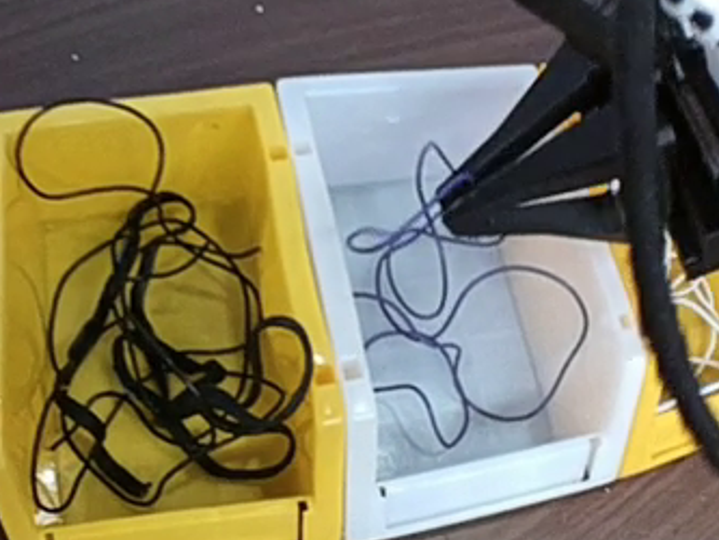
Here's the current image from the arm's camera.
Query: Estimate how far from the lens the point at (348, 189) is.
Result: 0.362 metres
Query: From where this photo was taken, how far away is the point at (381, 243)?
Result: 0.353 metres
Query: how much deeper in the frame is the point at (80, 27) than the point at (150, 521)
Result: 0.138 metres
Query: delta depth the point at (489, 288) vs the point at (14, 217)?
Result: 0.095 metres
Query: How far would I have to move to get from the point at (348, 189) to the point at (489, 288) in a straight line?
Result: 0.085 metres
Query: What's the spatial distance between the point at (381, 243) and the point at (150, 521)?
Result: 0.174 metres
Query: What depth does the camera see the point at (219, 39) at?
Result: 0.392 metres
